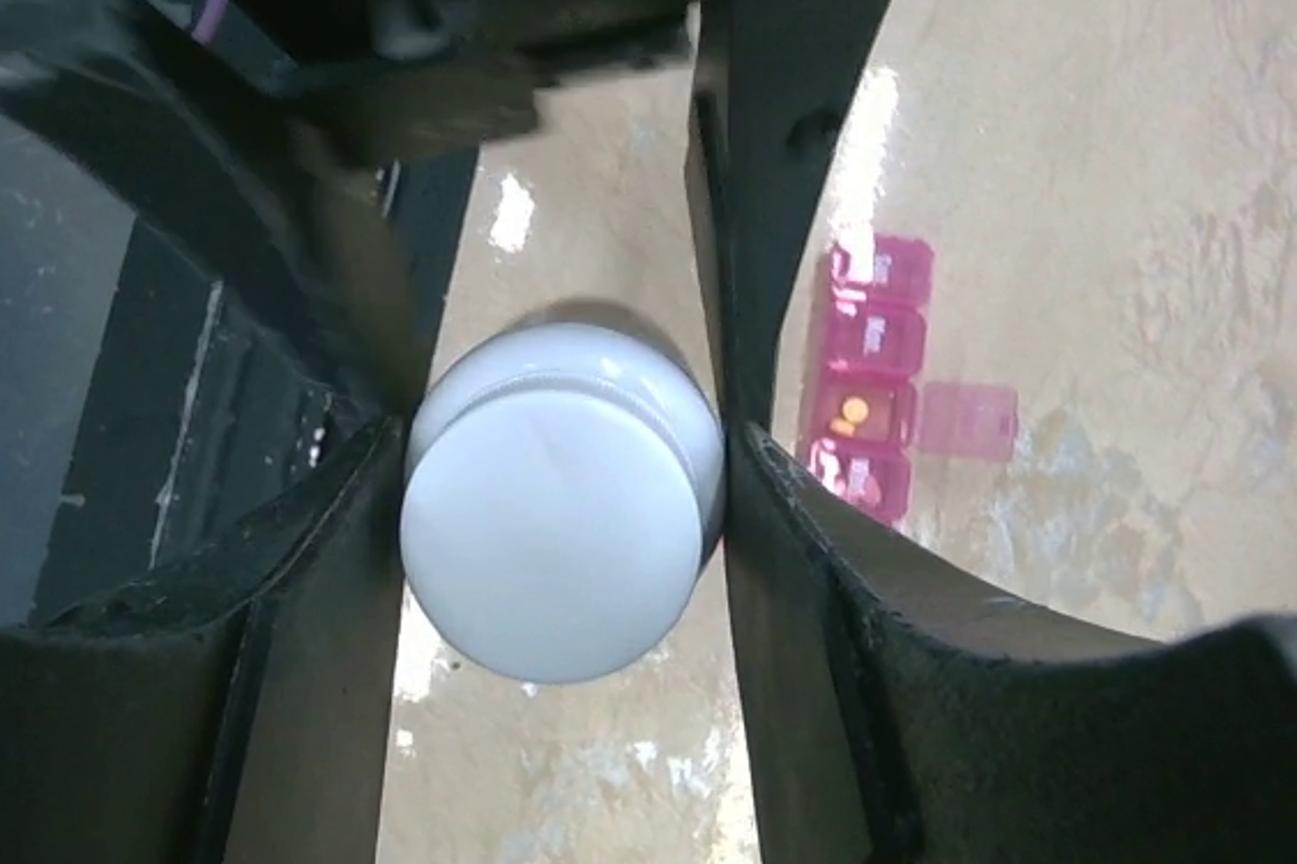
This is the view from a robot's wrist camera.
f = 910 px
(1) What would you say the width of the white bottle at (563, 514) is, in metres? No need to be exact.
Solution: roughly 0.04 metres
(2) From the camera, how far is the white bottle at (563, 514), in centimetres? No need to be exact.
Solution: The white bottle at (563, 514) sits about 12 centimetres away.
